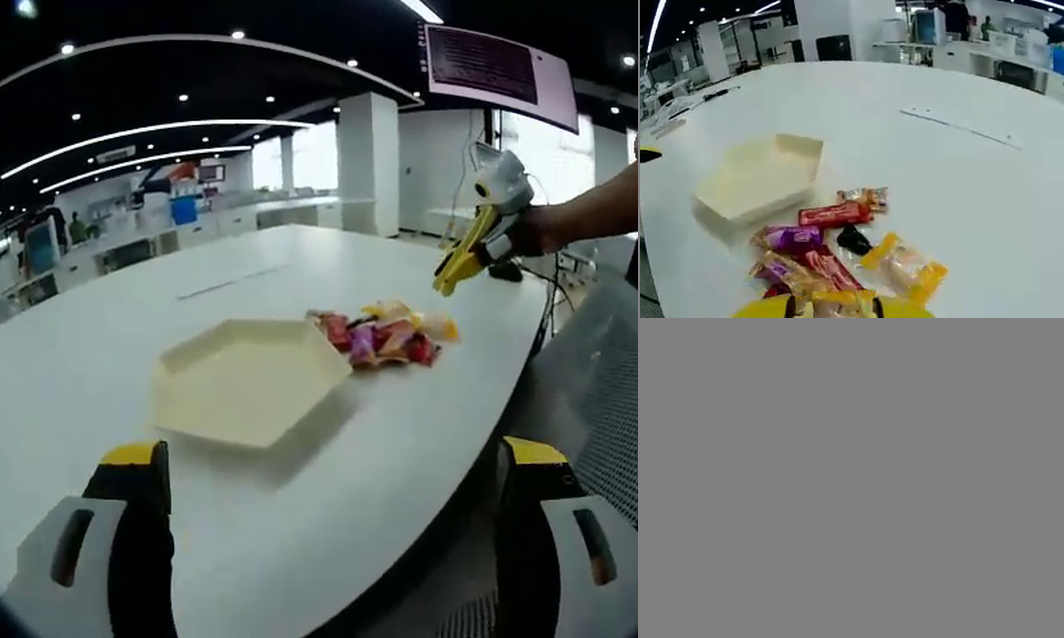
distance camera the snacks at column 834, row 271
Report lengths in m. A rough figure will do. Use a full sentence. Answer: Seen from the camera, the snacks at column 834, row 271 lies at a depth of 0.2 meters.
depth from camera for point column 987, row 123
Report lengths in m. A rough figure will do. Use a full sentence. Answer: Point column 987, row 123 lies at roughly 0.5 meters from the camera.
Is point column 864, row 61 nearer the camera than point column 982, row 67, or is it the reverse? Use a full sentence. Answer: Of point column 864, row 61 and point column 982, row 67, the camera is closer to point column 982, row 67.
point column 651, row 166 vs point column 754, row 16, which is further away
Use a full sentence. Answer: Measured from the camera, the farther of point column 651, row 166 and point column 754, row 16 is point column 754, row 16.
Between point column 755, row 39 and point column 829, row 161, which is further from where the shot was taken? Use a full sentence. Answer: Between point column 829, row 161 and point column 755, row 39, the greater distance from the camera belongs to point column 755, row 39.
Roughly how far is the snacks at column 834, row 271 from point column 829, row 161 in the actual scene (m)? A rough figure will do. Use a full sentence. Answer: Taking depth into account, the snacks at column 834, row 271 and point column 829, row 161 are 0.2 meters apart.
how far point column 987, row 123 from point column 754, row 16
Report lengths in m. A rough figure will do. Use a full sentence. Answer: The 3D distance between point column 987, row 123 and point column 754, row 16 comes to 6.6 meters.
